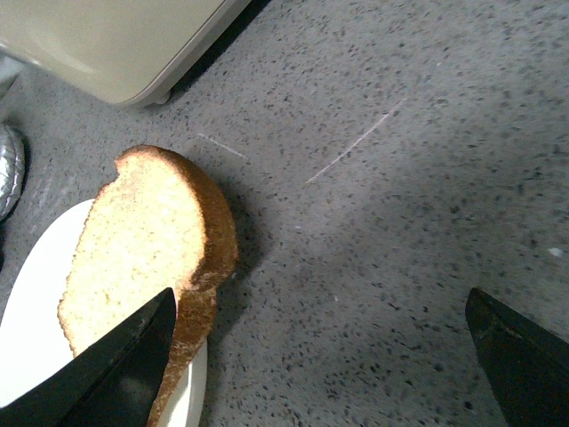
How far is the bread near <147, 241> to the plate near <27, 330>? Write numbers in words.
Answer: Sixteen centimetres.
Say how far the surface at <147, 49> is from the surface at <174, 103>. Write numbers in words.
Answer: Four centimetres.
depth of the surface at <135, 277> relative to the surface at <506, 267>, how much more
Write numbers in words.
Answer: Five centimetres.
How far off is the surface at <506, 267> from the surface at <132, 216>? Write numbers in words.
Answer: Sixteen centimetres.
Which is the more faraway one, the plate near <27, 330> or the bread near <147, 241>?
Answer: The plate.
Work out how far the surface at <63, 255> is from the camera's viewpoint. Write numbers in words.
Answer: Twenty-three centimetres.
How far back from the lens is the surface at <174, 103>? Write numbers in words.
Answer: Twenty-three centimetres.
